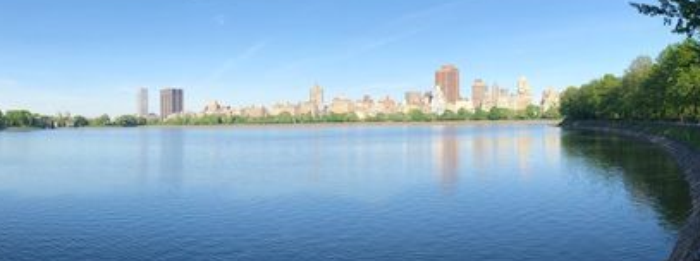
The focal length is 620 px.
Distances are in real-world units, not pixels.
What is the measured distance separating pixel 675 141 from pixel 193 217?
6384cm

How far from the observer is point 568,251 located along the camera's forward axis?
24042 mm

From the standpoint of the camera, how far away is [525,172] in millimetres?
54335

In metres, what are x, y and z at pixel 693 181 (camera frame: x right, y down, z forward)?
(23.70, 3.49, 43.42)

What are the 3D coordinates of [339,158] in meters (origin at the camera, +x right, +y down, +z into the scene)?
(-1.31, 3.42, 75.76)

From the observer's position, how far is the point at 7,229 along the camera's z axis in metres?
30.8

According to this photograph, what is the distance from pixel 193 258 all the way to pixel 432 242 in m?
9.73

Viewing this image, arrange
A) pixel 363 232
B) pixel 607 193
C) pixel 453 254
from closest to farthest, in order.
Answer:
pixel 453 254 < pixel 363 232 < pixel 607 193

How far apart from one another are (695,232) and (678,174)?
27.3m

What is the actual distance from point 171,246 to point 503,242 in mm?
13817

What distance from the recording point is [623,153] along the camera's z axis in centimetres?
6982

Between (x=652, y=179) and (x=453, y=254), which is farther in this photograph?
(x=652, y=179)

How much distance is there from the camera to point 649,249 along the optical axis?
80.2 ft

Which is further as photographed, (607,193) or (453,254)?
(607,193)

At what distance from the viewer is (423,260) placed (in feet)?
76.5

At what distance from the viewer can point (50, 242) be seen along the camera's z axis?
27436mm

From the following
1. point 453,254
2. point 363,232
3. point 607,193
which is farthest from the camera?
point 607,193

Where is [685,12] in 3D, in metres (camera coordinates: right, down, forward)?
(13.77, -4.85, 25.73)

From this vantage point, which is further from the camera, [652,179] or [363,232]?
[652,179]

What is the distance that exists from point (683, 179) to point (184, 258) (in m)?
37.9

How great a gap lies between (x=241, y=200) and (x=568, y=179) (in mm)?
25041

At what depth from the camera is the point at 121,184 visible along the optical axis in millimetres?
50655

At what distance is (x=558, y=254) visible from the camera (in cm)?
2343
